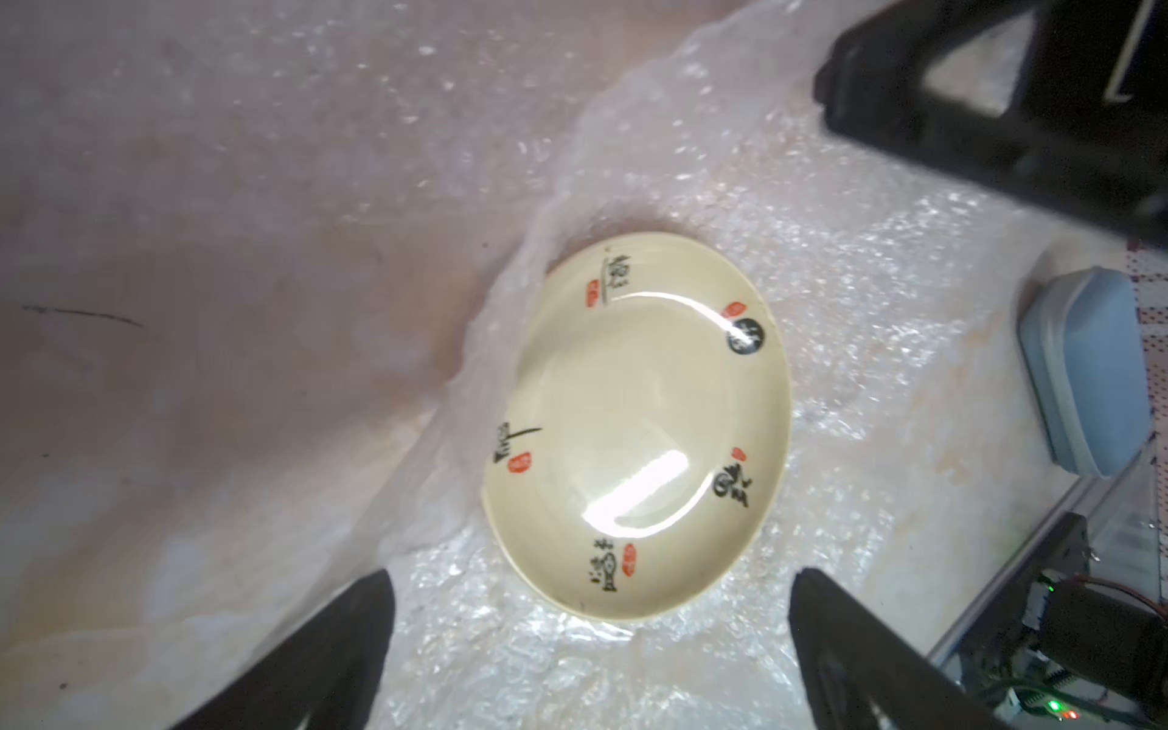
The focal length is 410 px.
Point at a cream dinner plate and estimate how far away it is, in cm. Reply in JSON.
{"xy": [639, 431], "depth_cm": 18.7}
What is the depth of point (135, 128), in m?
0.113
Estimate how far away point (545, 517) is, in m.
0.171
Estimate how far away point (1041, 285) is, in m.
0.336
